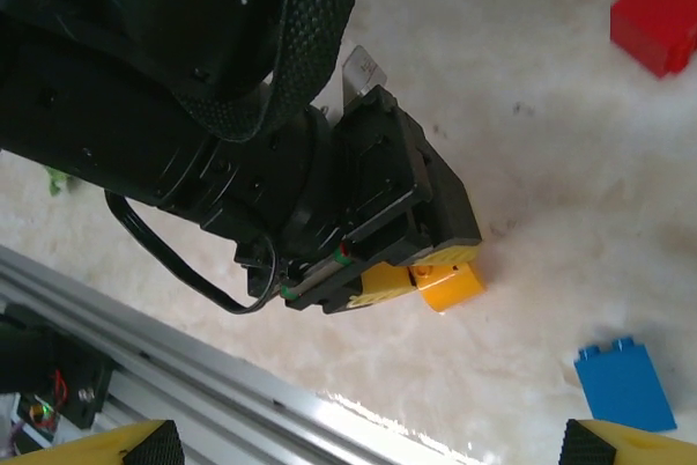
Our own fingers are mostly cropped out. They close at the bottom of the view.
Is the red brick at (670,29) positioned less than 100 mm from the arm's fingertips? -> no
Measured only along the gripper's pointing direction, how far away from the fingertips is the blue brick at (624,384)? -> 93 mm
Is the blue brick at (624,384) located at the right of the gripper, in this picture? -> yes
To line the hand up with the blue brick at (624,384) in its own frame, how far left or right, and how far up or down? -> right 116 mm, down 63 mm
